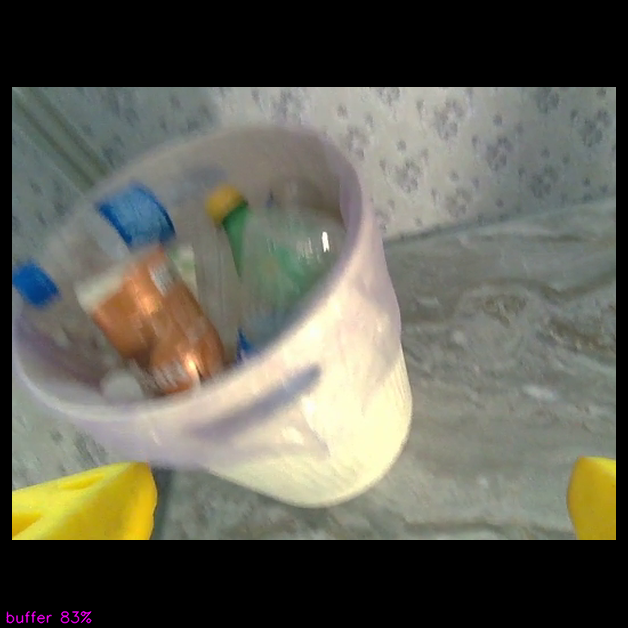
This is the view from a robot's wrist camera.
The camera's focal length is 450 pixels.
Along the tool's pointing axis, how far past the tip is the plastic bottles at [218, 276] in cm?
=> roughly 24.7 cm
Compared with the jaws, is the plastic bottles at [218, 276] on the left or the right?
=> left
